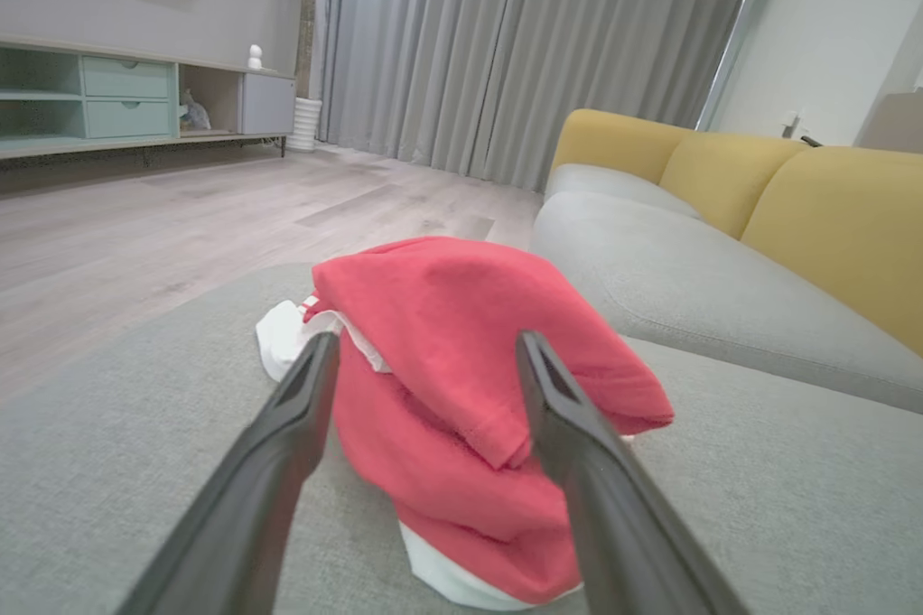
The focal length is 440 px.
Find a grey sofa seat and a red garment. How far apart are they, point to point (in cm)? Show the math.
Grey sofa seat: pixel (687, 291), depth: about 68.0 cm
Red garment: pixel (438, 295), depth: about 20.5 cm
Gap in the image plane: about 40.3 cm
Depth gap = 68.0 - 20.5 = 47.5 cm
Total distance = sqrt(gap in the image plane^2 + depth gap^2) = sqrt(40.3^2 + 47.5^2) = 62.3 cm
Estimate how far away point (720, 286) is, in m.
0.710
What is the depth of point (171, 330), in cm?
33.0
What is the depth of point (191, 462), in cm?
21.8
